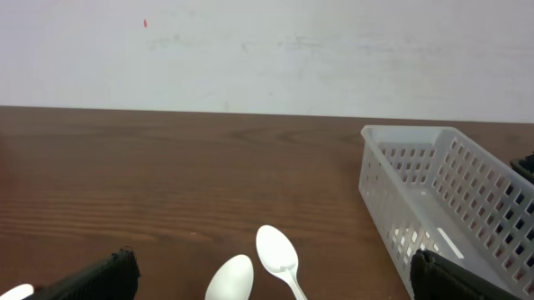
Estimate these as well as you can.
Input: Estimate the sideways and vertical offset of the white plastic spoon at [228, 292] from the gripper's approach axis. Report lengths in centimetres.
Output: Move 3.7 cm left and 14.0 cm down.
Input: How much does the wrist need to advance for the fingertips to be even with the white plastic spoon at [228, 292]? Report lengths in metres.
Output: Around 0.107 m to go.
